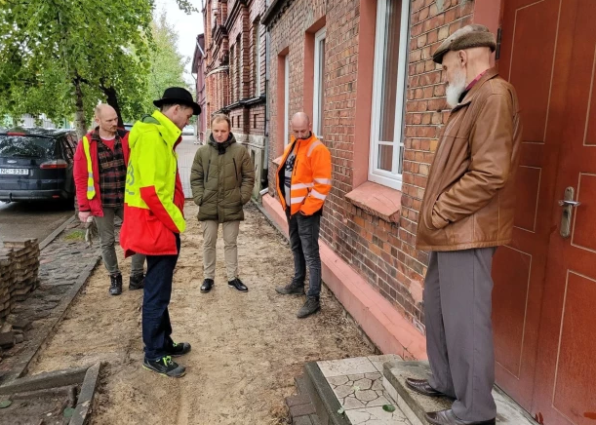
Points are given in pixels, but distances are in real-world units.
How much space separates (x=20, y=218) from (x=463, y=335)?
386 inches

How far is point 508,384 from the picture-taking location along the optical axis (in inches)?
99.0

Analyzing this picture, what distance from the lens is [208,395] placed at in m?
3.20

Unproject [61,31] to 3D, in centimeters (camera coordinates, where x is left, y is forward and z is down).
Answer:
(346, 671, -265)

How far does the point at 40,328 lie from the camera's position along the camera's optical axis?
4.11 metres

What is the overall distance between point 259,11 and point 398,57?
8.02 metres

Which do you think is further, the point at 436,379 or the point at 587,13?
the point at 436,379

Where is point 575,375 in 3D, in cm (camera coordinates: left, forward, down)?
(-127, 205, 75)

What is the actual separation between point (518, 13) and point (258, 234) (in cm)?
592

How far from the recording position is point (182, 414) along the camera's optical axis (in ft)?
9.76

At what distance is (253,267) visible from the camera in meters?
6.05

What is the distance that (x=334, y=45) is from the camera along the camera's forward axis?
5.11 m

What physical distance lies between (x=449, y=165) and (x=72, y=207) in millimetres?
10798

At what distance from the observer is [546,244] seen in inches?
87.5

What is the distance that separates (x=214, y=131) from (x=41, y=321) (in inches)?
98.8

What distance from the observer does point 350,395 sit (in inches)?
108

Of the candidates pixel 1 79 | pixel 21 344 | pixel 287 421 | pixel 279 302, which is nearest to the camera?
pixel 287 421

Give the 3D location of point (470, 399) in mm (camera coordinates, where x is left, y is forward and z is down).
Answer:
(-784, 2035, 849)

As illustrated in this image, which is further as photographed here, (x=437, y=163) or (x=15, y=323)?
(x=15, y=323)

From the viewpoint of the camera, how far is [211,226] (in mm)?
5069

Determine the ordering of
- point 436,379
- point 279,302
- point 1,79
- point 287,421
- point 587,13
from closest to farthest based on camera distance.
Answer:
point 587,13 → point 436,379 → point 287,421 → point 279,302 → point 1,79

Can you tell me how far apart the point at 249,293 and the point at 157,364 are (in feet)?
5.70

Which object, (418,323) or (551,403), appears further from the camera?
(418,323)
